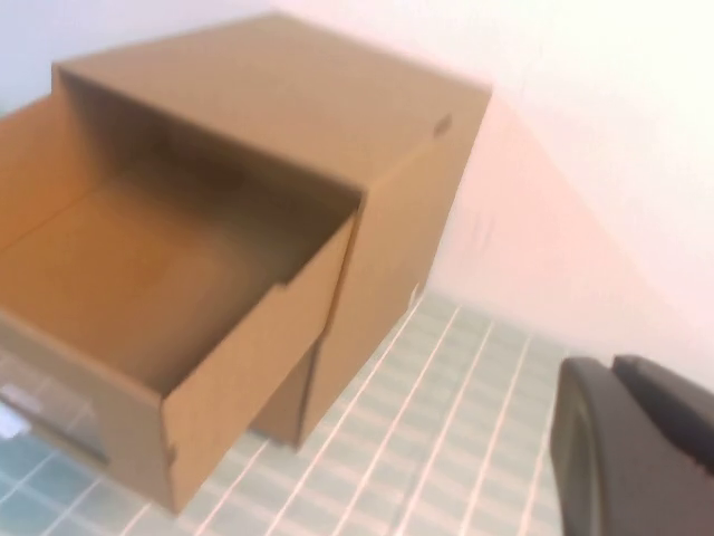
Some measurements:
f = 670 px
<question>Distance of the shoe box @ x=278, y=79 from the lens (inches)?</question>
<answer>About 24.4 inches</answer>
<question>Find the distance between the point at x=315, y=42 and the shoe box @ x=278, y=79. [inches]</question>
<answer>About 6.0 inches</answer>
<question>For my depth test, please say which of the point at x=315, y=42 and the point at x=164, y=376 is the farther object.</question>
<answer>The point at x=315, y=42</answer>
<question>Does the point at x=511, y=402 fall at a range of less than 20 inches from the camera? True or false?</question>
<answer>False</answer>
